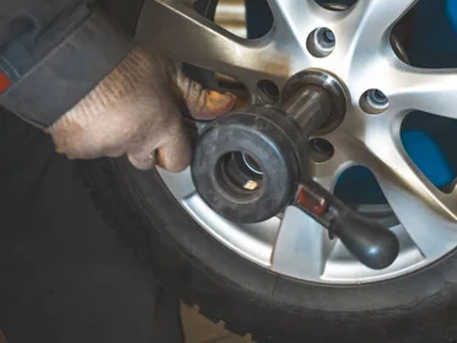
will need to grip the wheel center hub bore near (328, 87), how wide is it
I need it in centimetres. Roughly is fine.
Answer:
Just about 7cm.
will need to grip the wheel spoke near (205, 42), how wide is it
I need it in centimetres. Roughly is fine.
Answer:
Just about 5cm.
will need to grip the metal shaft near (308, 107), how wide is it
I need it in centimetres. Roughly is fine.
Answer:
Just about 4cm.
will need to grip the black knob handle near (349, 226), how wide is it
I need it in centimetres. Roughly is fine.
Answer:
Just about 3cm.
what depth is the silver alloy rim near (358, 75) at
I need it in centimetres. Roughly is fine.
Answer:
Maybe 107cm.
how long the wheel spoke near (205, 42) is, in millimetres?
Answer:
My estimate is 166mm.
